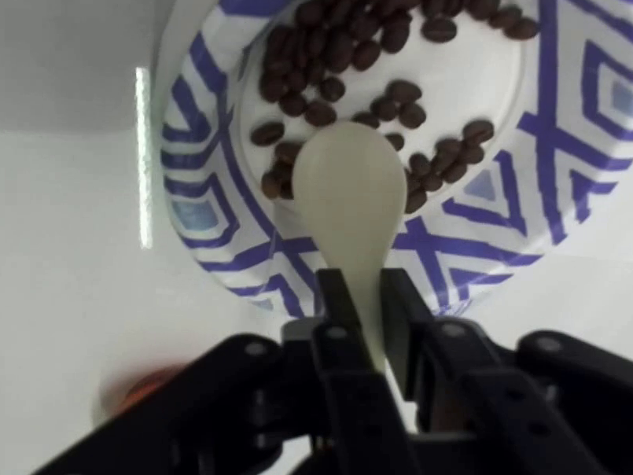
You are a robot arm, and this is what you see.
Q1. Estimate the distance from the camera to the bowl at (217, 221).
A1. about 0.188 m

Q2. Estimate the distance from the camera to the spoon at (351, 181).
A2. about 0.187 m

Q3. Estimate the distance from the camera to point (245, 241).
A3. about 0.204 m

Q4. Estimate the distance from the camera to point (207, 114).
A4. about 0.153 m

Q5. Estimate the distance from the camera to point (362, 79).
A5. about 0.196 m

